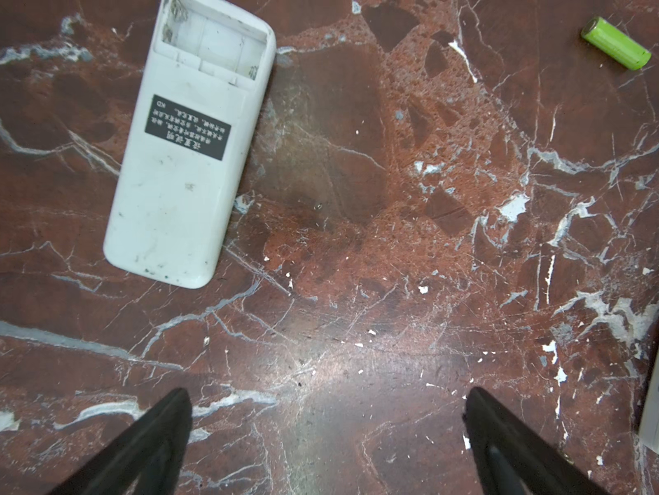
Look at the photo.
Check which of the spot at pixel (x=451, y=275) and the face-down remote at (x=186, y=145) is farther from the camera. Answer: the spot at pixel (x=451, y=275)
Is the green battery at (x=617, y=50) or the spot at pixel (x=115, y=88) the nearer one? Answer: the spot at pixel (x=115, y=88)
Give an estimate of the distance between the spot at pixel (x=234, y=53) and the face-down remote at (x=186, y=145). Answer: approximately 5.0 cm
